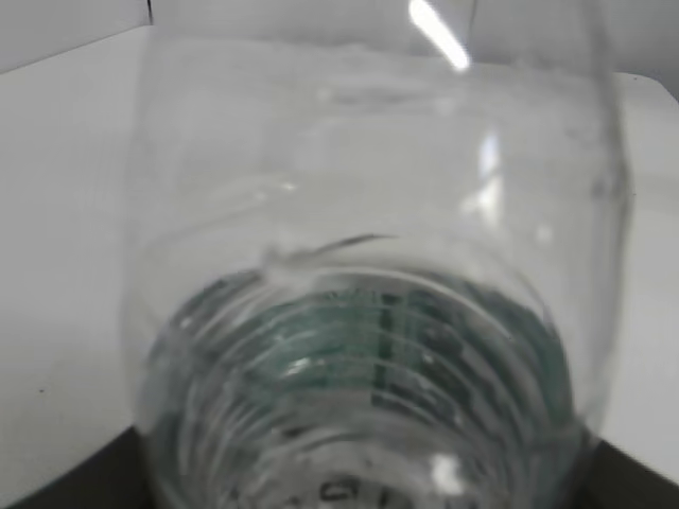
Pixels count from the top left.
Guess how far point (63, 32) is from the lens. 0.513 metres
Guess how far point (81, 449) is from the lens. 0.155 metres
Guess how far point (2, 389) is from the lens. 0.171 metres
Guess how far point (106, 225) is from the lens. 0.253 metres
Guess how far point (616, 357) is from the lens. 0.197 metres
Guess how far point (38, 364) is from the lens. 0.181 metres
